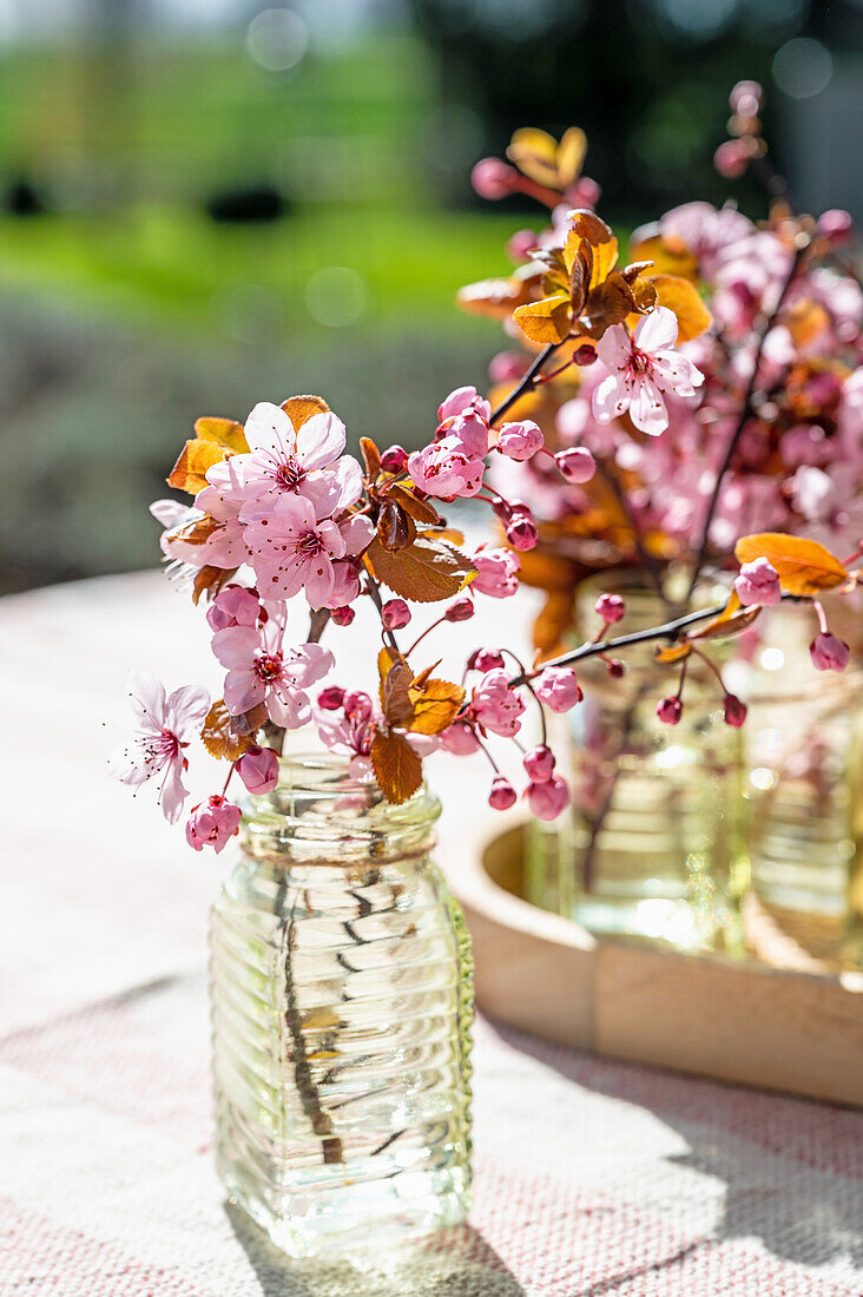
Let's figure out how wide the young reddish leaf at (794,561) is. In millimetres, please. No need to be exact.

Something like 12 mm.

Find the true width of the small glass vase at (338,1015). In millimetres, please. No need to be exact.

Something like 56 mm.

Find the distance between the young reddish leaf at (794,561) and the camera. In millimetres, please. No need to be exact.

475 mm or so.

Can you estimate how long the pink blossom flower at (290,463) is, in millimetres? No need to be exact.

Approximately 28 mm.

